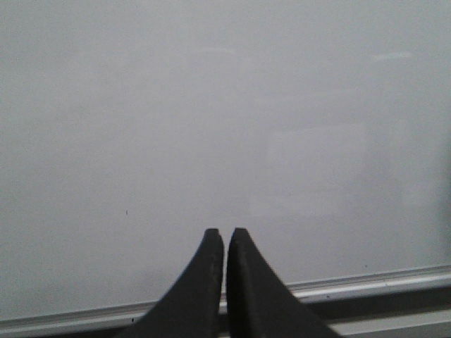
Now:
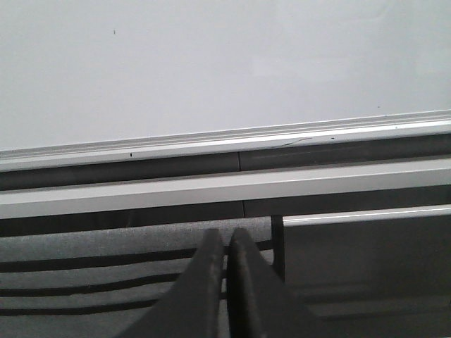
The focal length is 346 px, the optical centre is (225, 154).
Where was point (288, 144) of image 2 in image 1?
hidden
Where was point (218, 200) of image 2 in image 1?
out of view
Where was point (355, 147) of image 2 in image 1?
[350, 304]
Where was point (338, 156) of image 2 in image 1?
[335, 313]
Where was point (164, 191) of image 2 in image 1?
out of view
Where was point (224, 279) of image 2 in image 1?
on the gripper
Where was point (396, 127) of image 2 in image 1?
[384, 284]
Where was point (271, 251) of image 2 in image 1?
out of view
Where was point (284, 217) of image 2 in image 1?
out of view
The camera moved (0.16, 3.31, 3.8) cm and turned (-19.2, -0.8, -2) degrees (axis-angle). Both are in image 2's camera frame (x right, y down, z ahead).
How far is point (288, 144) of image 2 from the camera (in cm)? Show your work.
In image 1: hidden, so can't triangulate
Depth by eye ≈ 28.9 cm
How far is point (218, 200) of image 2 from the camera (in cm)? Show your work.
In image 1: out of view, so can't triangulate
Depth by eye ≈ 32.4 cm
